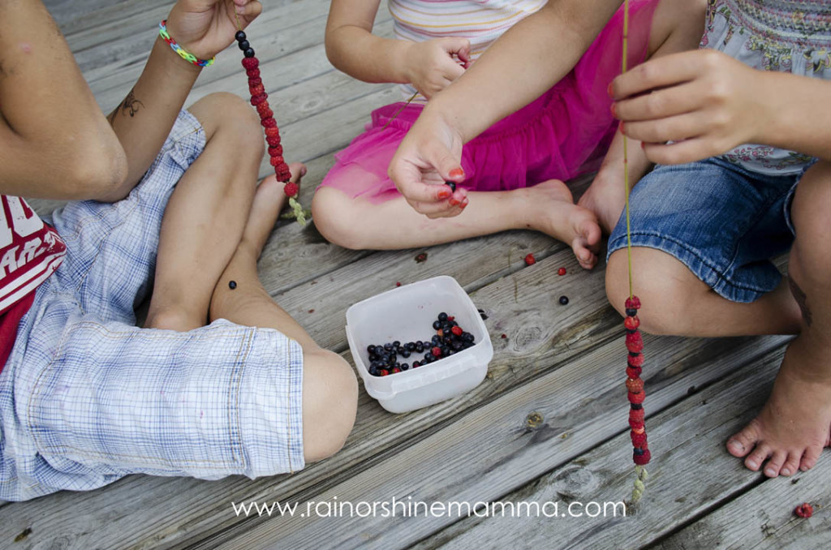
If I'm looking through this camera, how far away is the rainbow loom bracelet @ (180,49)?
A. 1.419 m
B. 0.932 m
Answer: B
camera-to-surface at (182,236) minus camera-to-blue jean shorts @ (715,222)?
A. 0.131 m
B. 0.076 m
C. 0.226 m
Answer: A
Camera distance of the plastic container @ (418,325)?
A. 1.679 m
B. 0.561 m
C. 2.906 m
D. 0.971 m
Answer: D
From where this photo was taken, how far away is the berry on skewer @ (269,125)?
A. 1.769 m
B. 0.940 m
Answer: B
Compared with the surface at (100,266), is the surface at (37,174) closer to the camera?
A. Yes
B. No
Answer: A
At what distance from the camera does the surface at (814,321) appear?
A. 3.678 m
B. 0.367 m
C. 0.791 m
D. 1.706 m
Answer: C
